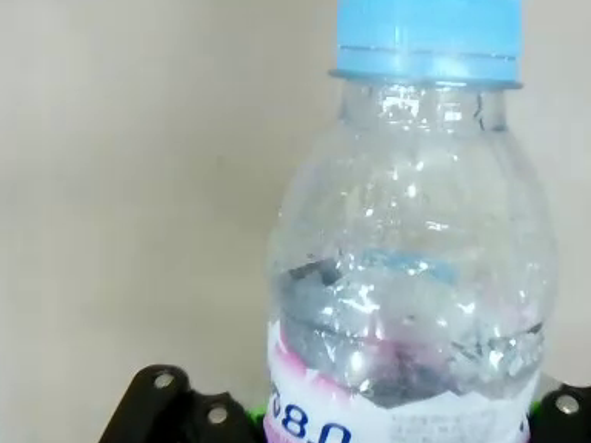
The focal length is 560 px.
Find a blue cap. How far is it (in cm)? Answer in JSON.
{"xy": [420, 26], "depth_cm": 8.8}
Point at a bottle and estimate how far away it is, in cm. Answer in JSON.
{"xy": [414, 249], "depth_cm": 9.2}
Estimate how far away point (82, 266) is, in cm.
22.2
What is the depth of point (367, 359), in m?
0.090
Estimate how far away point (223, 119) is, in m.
0.212
